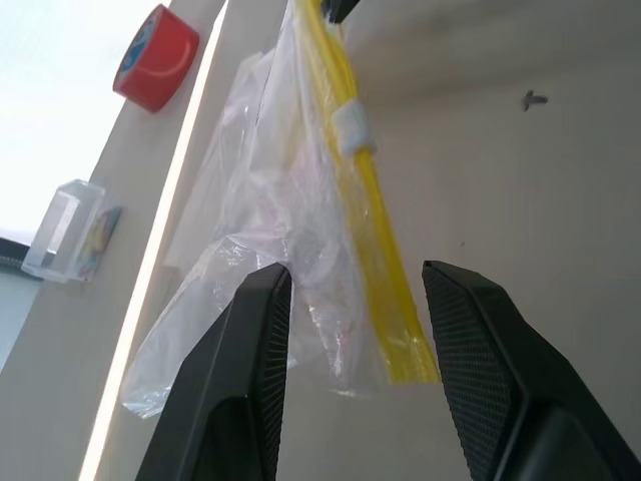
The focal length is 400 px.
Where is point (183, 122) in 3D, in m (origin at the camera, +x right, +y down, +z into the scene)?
(-0.129, -0.115, 0.376)

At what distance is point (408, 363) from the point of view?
0.101 metres

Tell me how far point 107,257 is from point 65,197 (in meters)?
0.123

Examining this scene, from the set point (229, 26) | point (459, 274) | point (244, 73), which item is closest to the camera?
point (459, 274)

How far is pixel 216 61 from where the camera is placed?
1.225ft

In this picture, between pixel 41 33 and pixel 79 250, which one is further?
pixel 41 33

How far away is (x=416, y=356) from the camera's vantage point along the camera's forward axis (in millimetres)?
101

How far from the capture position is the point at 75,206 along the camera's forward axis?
1.509 feet

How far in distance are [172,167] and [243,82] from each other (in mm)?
114

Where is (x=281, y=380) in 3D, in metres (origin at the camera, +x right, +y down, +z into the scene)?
(-0.007, 0.026, 0.076)

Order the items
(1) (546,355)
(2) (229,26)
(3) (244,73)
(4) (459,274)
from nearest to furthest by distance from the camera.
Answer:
(1) (546,355) → (4) (459,274) → (3) (244,73) → (2) (229,26)

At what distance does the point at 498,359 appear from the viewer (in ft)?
0.212

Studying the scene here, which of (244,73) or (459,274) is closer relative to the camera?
(459,274)

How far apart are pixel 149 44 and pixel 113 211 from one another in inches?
7.07

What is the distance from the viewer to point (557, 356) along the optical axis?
2.56 inches

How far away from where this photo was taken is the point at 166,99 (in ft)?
1.467

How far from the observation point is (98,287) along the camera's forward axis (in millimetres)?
381

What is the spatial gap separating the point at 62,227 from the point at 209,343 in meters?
0.480

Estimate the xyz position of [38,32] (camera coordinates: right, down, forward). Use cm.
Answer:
(-50.8, -38.2, 71.3)

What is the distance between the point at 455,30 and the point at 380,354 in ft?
0.416

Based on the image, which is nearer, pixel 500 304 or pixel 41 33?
pixel 500 304

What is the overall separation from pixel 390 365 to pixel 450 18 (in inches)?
5.39

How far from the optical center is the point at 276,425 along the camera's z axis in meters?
0.070
